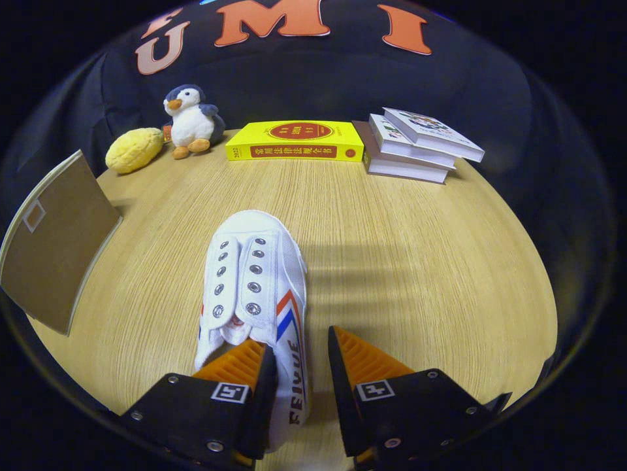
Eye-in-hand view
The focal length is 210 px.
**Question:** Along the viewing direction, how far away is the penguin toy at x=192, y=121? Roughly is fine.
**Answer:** 367 millimeters

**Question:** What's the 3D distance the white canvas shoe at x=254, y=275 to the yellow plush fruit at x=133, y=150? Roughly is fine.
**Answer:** 520 millimeters

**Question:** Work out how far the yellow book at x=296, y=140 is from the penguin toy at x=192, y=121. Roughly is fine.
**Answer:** 262 millimeters

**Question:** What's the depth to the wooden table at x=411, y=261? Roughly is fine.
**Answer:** 234 millimeters

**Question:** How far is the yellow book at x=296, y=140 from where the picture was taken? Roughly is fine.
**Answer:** 368 millimeters

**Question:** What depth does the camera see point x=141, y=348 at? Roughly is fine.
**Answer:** 138 millimeters

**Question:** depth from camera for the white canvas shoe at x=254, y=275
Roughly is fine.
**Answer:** 147 millimeters

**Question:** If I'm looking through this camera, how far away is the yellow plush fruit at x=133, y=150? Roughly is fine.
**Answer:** 344 millimeters

